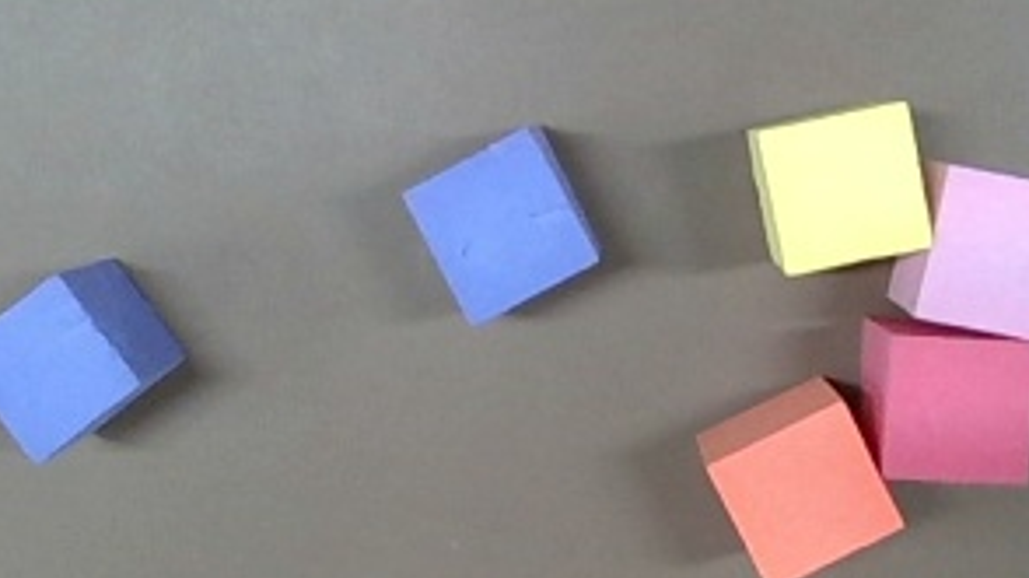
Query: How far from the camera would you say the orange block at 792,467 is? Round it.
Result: approximately 55 cm
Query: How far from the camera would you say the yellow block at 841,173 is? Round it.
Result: approximately 54 cm
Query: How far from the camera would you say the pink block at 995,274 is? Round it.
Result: approximately 54 cm
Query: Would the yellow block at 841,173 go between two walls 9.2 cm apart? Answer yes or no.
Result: yes
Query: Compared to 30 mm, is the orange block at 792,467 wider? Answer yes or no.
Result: yes
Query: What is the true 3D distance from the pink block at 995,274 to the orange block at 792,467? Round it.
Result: approximately 11 cm
